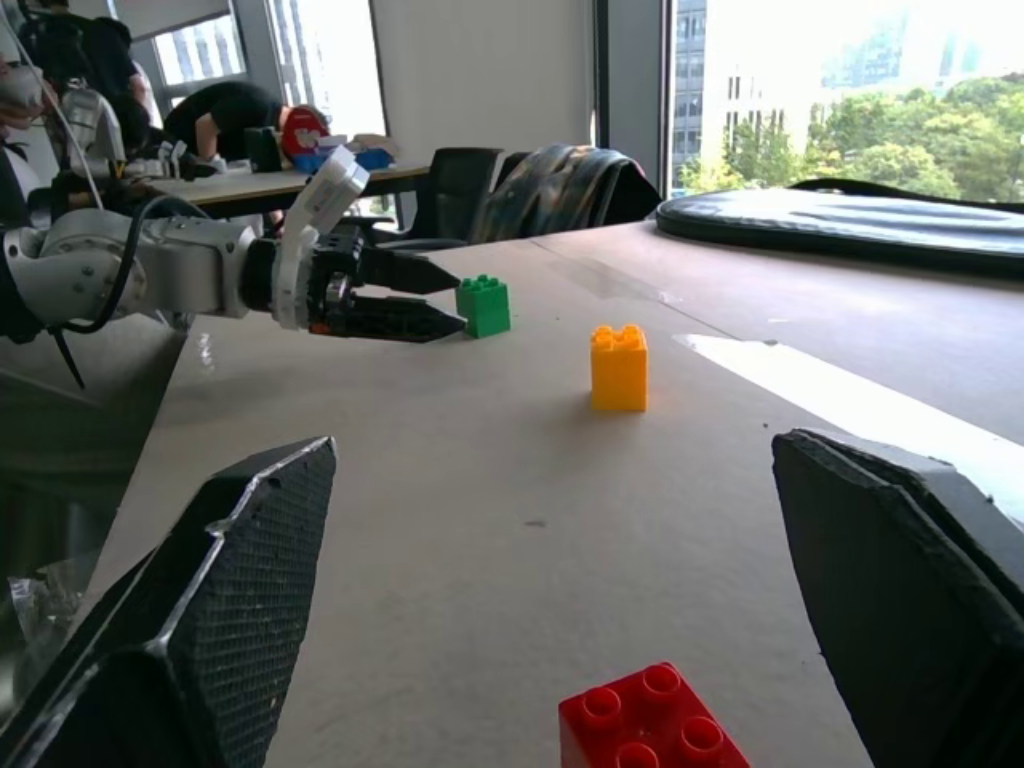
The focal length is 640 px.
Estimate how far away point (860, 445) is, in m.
0.084
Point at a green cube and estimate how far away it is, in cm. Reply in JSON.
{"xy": [482, 296], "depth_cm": 47.1}
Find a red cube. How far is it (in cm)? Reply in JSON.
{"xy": [642, 720], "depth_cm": 14.3}
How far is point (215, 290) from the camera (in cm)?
40.8
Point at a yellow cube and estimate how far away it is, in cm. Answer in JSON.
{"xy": [616, 352], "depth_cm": 34.3}
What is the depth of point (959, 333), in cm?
41.0
